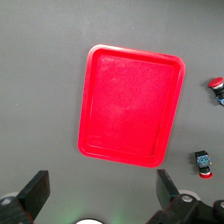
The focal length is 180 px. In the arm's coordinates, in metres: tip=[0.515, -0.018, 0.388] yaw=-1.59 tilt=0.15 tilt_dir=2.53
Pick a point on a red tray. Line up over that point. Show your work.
Red tray: at (130, 105)
Going straight down, the gripper lands at: (122, 105)
Offset right in the image ≈ 0.024 m
Offset up in the image ≈ 0.000 m
Image right, in the arm's axes = (cos(yaw), sin(yaw)) = (cos(-1.59), sin(-1.59)) = (-0.019, -1.000)
Image up, in the arm's axes = (-sin(yaw), cos(yaw)) = (1.000, -0.019)
Move = offset right × image right + offset up × image up = 0.024 × (-0.019, -1.000) + 0.000 × (1.000, -0.019) = (0.000, -0.024) m
Goal = tip + move = (0.515, -0.018) + (0.000, -0.024) = (0.515, -0.042) m
Distance to move = √(0.000² + (-0.024)²) = 0.024 m
Lined up before moving (within 0.02 m)? 0.024 ≥ 0.02, so no
